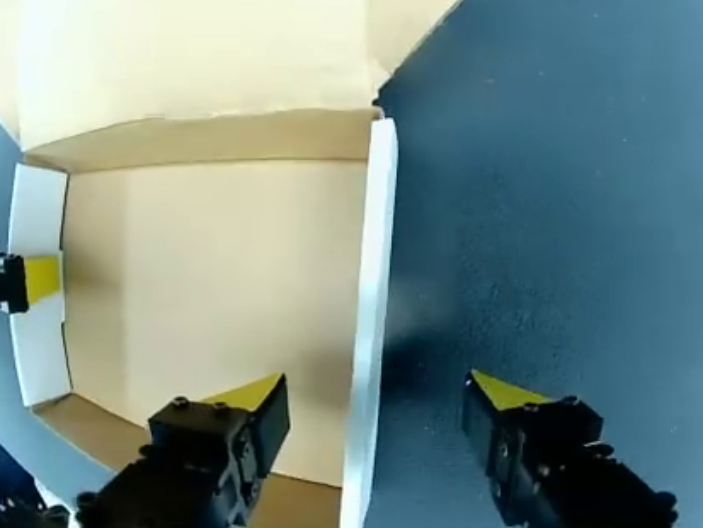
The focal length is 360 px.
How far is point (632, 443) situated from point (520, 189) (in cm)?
13.2

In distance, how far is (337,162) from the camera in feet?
0.44

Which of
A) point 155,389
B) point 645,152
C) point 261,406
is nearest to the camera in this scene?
point 261,406

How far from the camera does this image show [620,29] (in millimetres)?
109

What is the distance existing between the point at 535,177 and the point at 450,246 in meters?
0.04

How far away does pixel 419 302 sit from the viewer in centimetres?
12.9

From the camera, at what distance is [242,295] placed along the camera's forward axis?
0.14 metres

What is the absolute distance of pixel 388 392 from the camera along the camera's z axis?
132 millimetres

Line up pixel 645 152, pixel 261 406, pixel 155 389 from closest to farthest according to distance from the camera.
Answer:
pixel 261 406 < pixel 645 152 < pixel 155 389

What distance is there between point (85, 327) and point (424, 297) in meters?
0.18

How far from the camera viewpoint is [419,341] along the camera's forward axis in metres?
0.13

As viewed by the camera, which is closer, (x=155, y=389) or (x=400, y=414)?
(x=400, y=414)

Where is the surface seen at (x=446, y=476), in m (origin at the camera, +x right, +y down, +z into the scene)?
(0.038, 0.090, 0.128)

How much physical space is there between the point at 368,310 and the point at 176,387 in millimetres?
120

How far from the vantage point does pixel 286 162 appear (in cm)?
13.6

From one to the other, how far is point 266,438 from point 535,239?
0.11 meters

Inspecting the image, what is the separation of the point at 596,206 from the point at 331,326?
0.12 metres

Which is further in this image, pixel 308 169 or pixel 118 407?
pixel 118 407

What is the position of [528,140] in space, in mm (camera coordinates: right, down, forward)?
(68, -48, 120)

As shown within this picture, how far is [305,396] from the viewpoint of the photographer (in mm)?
137

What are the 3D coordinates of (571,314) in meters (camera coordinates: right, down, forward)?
(0.084, 0.020, 0.119)

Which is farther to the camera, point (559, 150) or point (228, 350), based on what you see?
point (228, 350)

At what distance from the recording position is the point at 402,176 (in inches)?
5.07
